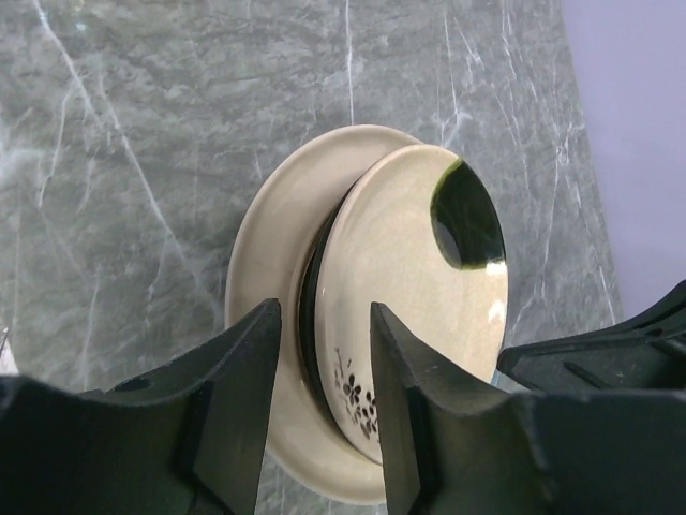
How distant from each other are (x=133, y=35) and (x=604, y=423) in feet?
0.847

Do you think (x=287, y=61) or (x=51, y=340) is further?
(x=287, y=61)

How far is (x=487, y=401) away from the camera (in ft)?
0.217

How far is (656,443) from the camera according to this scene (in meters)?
0.031

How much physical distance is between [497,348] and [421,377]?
0.599 ft

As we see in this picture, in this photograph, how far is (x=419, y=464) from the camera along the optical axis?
61 mm

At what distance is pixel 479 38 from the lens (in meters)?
0.400

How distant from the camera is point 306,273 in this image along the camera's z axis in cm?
19.9

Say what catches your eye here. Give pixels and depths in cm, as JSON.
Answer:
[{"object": "larger cream plate", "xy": [269, 247], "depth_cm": 19.7}, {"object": "berry sprig", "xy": [355, 394], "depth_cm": 18.1}]

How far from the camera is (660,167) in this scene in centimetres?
50.6

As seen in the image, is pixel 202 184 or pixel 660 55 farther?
pixel 660 55

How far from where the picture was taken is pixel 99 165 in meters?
0.202

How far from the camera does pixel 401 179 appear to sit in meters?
0.199

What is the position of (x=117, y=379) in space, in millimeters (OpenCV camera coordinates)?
(-107, 57, 199)

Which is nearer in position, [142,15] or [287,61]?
[142,15]

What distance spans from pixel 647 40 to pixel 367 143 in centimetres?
46.4

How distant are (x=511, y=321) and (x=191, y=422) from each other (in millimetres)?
376

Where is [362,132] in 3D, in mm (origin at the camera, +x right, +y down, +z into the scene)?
(12, -71, 232)
